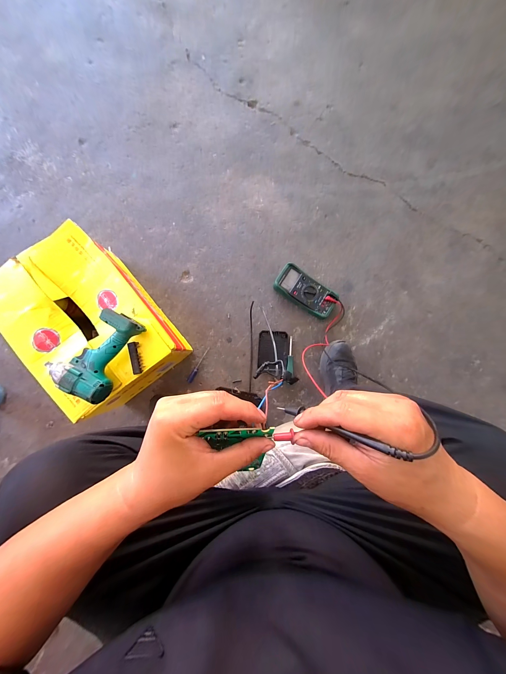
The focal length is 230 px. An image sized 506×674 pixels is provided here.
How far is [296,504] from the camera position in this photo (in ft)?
1.105

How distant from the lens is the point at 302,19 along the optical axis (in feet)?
2.745

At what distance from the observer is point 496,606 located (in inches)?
8.02

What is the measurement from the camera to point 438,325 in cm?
76.0

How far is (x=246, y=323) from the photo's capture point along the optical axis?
29.30 inches

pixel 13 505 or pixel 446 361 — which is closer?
pixel 13 505

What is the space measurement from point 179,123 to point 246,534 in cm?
114.1

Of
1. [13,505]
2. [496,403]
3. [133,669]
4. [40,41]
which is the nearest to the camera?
[133,669]

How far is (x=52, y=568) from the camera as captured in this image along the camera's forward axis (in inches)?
7.35

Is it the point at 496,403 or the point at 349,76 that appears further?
the point at 349,76

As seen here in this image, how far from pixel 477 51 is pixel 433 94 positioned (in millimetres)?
264

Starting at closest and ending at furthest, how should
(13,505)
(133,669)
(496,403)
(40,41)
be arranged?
(133,669) → (13,505) → (496,403) → (40,41)

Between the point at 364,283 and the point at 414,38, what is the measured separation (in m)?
0.980

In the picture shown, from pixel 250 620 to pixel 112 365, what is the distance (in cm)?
49.2

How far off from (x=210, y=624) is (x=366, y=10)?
5.459 ft

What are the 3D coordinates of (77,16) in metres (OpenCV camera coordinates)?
(-0.617, -1.128, 0.805)

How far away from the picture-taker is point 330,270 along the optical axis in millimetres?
776

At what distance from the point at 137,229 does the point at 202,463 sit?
81.0 cm

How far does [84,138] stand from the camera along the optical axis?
0.774 meters

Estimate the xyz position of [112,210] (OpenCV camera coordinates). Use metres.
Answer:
(-0.470, -0.422, 0.766)

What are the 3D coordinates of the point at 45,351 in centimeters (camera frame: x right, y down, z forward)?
(-47.6, 3.4, 52.5)

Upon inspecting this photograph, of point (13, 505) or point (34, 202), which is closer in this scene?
point (13, 505)

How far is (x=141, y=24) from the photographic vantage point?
81.3cm
